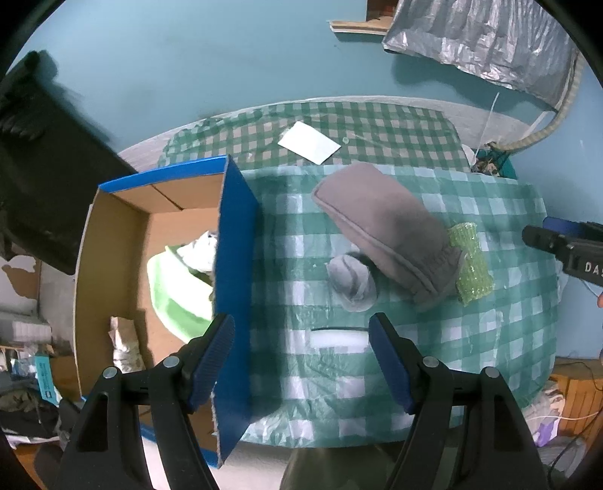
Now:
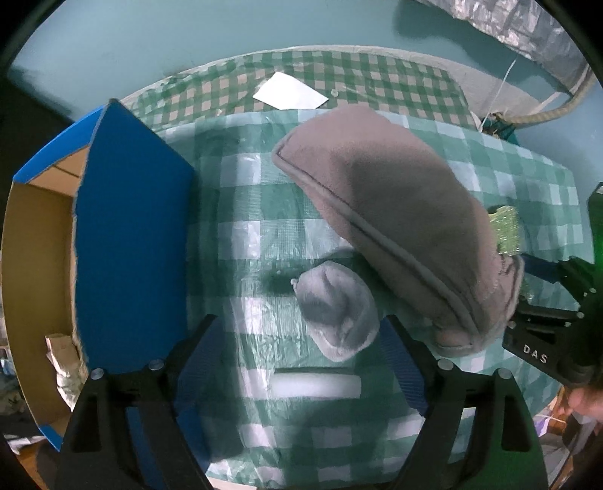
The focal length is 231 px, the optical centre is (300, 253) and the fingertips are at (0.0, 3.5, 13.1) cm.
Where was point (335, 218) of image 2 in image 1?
[349, 232]
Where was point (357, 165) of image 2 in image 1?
[362, 202]
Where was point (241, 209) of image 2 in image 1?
[290, 228]
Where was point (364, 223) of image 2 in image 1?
[365, 234]
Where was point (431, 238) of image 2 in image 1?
[404, 240]
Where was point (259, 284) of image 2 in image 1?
[302, 273]
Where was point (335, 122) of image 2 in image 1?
[349, 175]
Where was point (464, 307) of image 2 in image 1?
[426, 277]
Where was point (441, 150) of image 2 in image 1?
[417, 187]
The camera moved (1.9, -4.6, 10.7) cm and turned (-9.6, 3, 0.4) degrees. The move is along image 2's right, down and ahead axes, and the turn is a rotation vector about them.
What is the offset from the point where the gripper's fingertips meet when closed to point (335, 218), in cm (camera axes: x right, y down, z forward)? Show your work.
Match in image 1: (349, 232)
Lens distortion: small
Without the rotation = (349, 232) rotated by (9.6, -3, -0.4) degrees = (337, 192)
Disparity in y = 192 - 218 = -26 px
Pixels from centre = 192 - 253 = -61 px
Depth = (focal length * move down - pixels from centre * move ahead) / disparity = (231 * (-4.6) - (-61) * 10.7) / (-26) = (-1062.6 - (-652.7)) / (-26) = -409.9 / (-26) = 15.8 cm
Right of the camera = (x - centre x) * depth / focal length = (335 - 300) * 15.8 / 231 = 2.4 cm
Down from the camera = (y - centre y) * depth / focal length = (218 - 253) * 15.8 / 231 = -2.4 cm
Offset = (right, down, depth) - fingertips = (2.4, -2.4, 15.8) - (0.0, 3.5, 13.1) = (2.4, -5.9, 2.7) cm
Between the fingers? no
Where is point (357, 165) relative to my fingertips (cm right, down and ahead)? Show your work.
Match in image 1: (362, 202)
Lens distortion: small
Without the rotation = (362, 202) rotated by (9.6, -3, -0.4) degrees = (352, 160)
Disparity in x = 352 - 357 = -5 px, too small to triangulate
Depth by eye ~ 14.1 cm
Right of the camera ~ 3.8 cm
Down from the camera ~ -5.8 cm
Offset = (right, down, depth) - fingertips = (3.8, -5.8, 14.1) - (0.0, 3.5, 13.1) = (3.8, -9.3, 1.0) cm
Between the fingers? no
